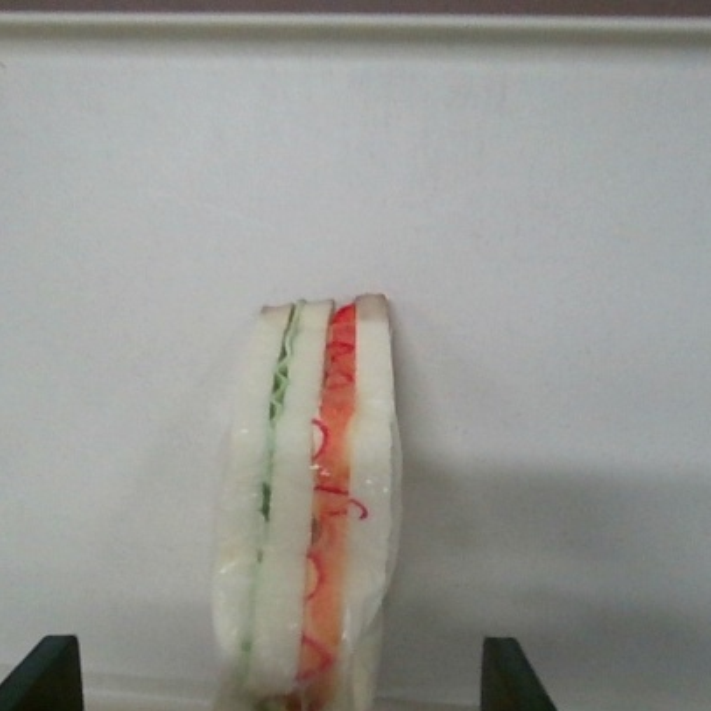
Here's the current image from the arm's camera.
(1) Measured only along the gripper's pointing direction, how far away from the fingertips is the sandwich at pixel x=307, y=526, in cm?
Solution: 3.2cm along the approach axis.
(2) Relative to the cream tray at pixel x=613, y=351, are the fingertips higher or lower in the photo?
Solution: The fingertips are lower in the photo.
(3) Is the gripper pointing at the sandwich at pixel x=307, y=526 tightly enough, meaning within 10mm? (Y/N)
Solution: N
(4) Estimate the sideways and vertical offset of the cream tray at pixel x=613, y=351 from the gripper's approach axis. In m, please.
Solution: You'd move 0.111m to the right and 0.066m up.
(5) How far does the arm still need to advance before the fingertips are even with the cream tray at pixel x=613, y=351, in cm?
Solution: Still 8.9cm.
